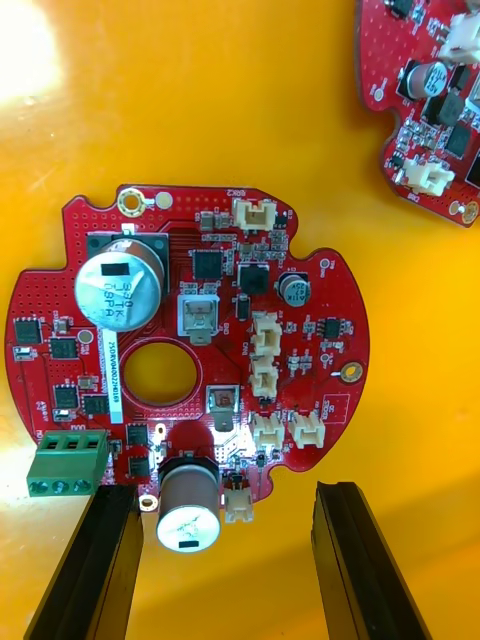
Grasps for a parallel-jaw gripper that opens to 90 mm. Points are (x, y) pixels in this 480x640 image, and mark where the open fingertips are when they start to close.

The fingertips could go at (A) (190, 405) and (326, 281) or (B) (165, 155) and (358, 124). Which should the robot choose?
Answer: A

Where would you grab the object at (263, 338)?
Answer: [[195, 357], [327, 353]]

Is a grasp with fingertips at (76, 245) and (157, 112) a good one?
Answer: No

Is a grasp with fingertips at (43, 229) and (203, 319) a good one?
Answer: Yes

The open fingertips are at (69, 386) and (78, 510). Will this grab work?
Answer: Yes

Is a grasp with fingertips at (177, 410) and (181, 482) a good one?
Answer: No

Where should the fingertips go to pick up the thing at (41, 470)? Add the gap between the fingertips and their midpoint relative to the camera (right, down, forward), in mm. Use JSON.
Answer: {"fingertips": [[65, 401], [80, 498]], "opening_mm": 31, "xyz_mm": [-40, 37, 101]}

